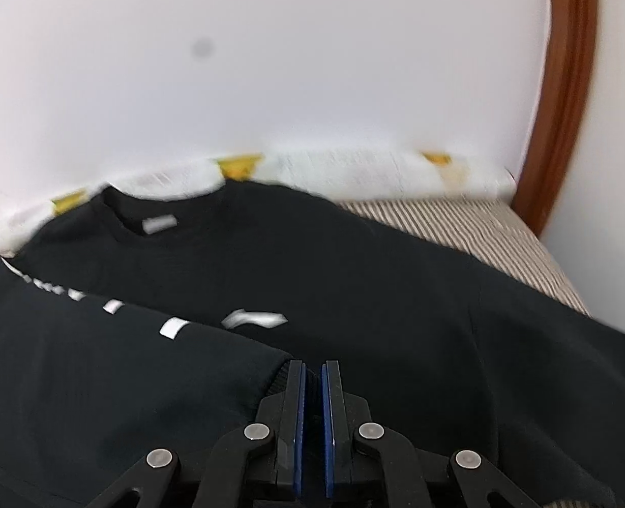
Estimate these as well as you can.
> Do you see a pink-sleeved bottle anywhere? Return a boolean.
False
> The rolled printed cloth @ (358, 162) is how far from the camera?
359 millimeters.
